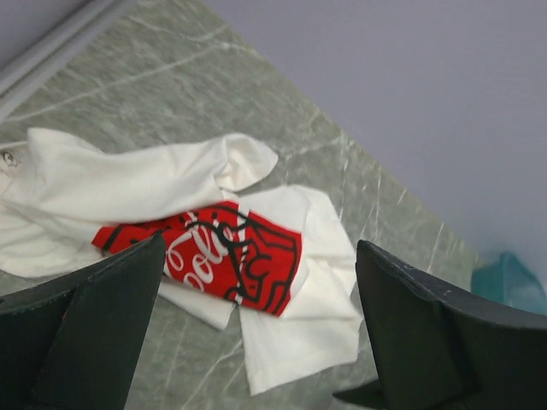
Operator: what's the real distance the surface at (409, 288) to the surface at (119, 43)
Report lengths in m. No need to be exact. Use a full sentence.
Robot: Taking depth into account, the surface at (409, 288) and the surface at (119, 43) are 0.50 m apart.
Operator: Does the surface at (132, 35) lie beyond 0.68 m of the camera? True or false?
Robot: false
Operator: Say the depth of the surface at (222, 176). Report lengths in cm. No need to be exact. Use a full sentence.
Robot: The distance between the lens and the surface at (222, 176) is 48 cm.
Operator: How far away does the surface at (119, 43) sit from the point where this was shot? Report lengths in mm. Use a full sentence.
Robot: The surface at (119, 43) appears at a camera distance of 451 mm.
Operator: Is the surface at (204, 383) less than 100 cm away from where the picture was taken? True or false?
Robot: true
